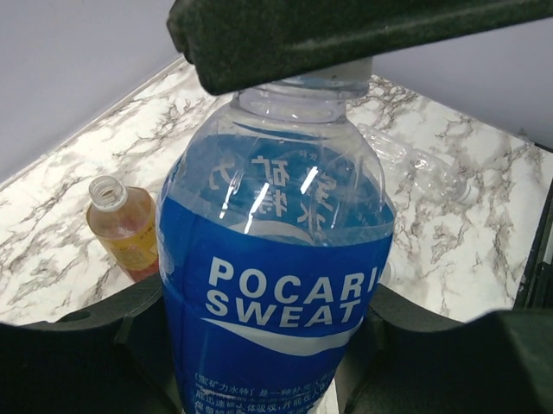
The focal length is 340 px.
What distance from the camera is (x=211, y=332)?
0.070 m

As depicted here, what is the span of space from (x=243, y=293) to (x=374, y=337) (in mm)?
28

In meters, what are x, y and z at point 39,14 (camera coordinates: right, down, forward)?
(-0.327, -0.269, 0.457)

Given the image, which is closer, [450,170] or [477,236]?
[477,236]

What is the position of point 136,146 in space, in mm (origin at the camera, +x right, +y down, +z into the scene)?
(-240, -110, 568)

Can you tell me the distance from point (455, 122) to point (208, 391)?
2.251 ft

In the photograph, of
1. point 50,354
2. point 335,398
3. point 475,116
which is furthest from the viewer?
point 475,116

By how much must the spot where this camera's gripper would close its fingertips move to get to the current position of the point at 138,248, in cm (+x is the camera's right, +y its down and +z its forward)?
(-13.9, 2.0, 20.0)

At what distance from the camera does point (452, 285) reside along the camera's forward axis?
463 mm

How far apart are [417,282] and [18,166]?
63.2cm

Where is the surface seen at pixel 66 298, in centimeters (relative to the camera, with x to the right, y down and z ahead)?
(-27.3, 11.3, 43.0)

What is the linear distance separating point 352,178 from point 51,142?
0.640 meters

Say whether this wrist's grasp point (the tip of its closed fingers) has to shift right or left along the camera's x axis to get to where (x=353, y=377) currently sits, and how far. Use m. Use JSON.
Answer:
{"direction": "right", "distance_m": 0.025}

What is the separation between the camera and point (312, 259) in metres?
0.062

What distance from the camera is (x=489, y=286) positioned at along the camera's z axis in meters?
0.464

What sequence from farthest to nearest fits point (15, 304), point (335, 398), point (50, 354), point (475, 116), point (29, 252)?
point (475, 116), point (29, 252), point (15, 304), point (335, 398), point (50, 354)

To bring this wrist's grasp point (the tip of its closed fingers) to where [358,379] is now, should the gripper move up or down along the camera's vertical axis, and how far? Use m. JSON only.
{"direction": "down", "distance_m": 0.021}

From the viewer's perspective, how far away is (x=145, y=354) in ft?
0.256

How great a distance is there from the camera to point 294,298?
0.214ft

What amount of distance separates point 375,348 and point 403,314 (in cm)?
1.5

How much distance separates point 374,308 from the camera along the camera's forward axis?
0.083m

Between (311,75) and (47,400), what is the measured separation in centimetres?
7.0

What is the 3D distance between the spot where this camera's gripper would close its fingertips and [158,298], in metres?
0.066

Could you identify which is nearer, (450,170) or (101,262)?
(101,262)

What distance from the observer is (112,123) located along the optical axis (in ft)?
1.949

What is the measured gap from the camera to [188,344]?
76mm
